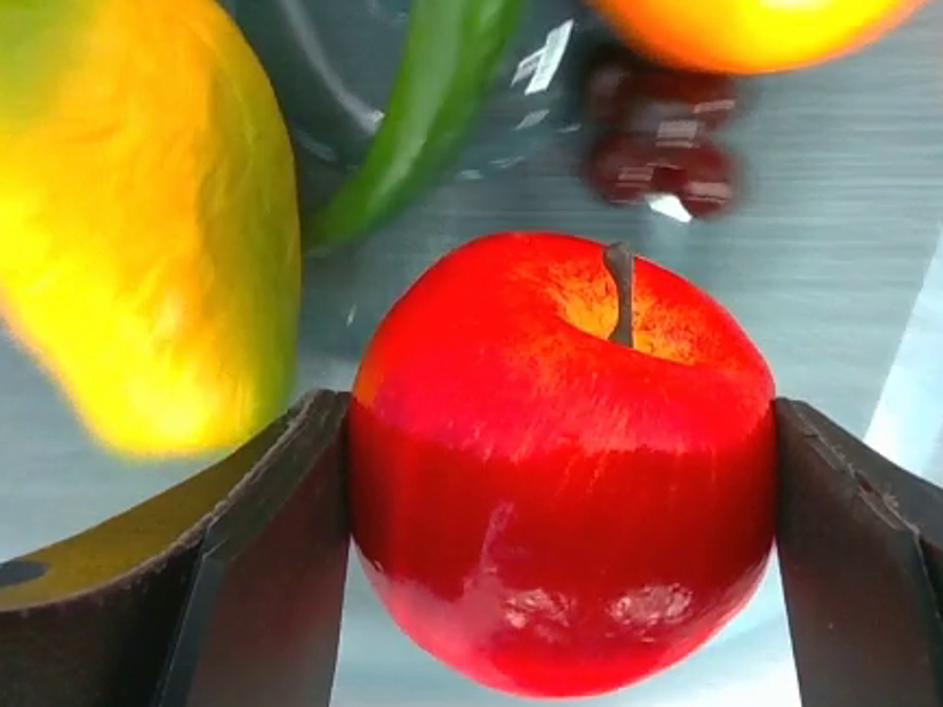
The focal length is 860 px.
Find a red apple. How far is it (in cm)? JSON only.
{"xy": [567, 457], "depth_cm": 11.5}
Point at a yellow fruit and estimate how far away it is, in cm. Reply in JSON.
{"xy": [96, 135], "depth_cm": 15.7}
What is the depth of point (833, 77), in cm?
22.5
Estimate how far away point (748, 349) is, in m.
0.144
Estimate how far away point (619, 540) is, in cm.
11.5
